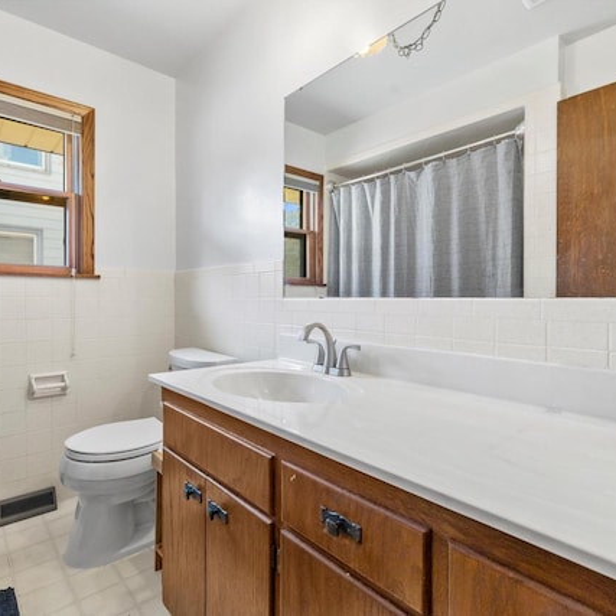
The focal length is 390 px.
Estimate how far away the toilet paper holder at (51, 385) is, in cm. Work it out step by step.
Endpoints: (27, 387), (69, 383)
Actual size ~ 21.7 cm
Size in pixels = sqrt((69 - 27)**2 + (387 - 383)**2) = 42 px
Depth = focal length * actual size / size in pixels = 390 * 21.7 / 42 = 201.5 cm
